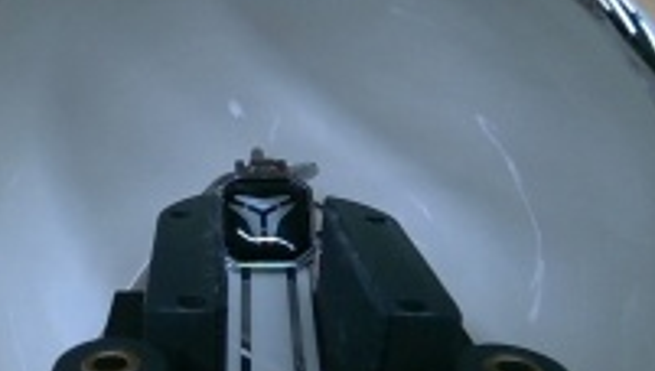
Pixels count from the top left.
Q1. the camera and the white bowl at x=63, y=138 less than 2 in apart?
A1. Nope

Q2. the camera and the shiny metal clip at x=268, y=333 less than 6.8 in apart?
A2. Yep

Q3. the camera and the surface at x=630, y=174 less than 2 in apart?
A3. Nope

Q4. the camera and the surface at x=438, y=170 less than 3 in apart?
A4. Nope

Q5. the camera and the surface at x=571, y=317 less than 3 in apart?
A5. Nope

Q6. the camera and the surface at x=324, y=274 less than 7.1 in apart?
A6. Yep

